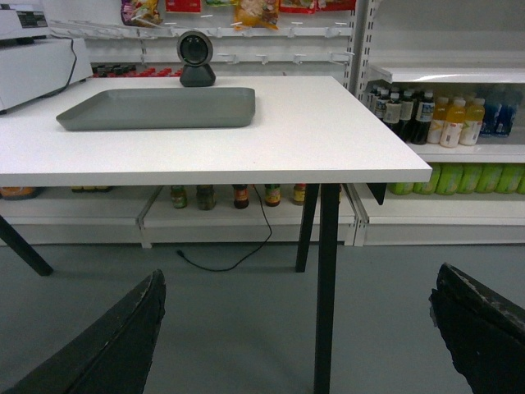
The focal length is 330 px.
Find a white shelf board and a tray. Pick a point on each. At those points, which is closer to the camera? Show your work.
White shelf board: at (495, 149), depth ≈ 134.5 cm
Tray: at (228, 103), depth ≈ 74.7 cm
Depths: 74.7 < 134.5
Answer: tray
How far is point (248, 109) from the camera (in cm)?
70.3
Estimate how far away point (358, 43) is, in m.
1.46
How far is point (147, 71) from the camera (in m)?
1.40
